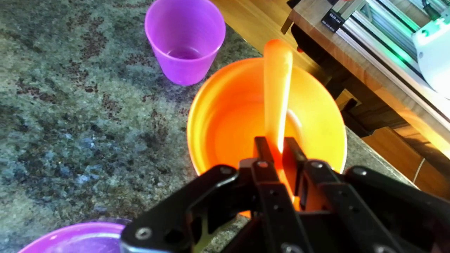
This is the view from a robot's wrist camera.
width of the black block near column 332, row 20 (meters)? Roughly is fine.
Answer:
about 0.04 meters
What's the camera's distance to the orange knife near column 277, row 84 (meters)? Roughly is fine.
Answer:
about 0.16 meters
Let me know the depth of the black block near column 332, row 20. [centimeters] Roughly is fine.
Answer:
about 50 centimeters
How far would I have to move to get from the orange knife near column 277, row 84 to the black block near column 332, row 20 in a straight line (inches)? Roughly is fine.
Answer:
about 17 inches
